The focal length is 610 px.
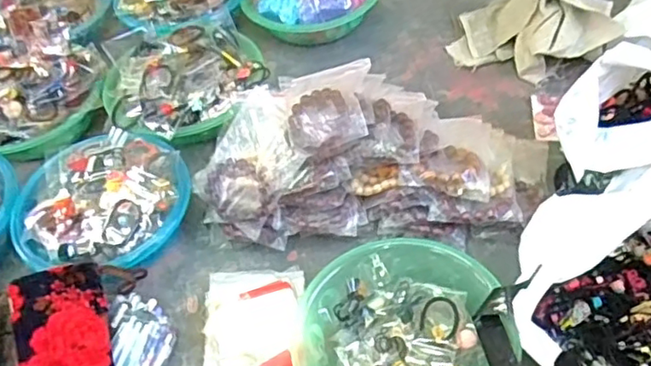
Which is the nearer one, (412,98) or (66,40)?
(412,98)

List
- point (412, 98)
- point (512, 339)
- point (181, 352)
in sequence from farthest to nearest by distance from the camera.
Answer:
point (412, 98), point (181, 352), point (512, 339)

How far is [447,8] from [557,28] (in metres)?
0.23

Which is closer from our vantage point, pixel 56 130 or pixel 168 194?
pixel 168 194

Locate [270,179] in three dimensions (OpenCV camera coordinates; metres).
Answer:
(-0.069, -0.004, 0.776)

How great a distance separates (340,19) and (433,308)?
52.8cm

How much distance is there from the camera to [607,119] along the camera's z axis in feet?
2.56

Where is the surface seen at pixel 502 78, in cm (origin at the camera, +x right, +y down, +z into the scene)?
(28.4, -16.6, 97.1)

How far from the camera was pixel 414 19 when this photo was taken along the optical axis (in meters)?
1.09

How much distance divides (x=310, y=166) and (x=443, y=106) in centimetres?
27.2

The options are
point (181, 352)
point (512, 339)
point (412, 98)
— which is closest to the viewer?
point (512, 339)

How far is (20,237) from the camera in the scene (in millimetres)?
773

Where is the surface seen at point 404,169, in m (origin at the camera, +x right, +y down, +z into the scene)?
(0.100, -0.016, 0.759)

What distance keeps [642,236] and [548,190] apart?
0.428 feet

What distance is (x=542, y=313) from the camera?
26.30 inches

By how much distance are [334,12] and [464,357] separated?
0.59 metres

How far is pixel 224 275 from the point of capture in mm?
782

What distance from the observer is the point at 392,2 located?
1.12 m

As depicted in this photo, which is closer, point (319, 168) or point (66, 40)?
point (319, 168)

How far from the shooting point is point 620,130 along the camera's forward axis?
28.84 inches

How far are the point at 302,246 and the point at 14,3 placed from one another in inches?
28.28

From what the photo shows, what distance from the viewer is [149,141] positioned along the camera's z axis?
846 millimetres

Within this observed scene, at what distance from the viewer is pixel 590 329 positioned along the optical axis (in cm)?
64.2
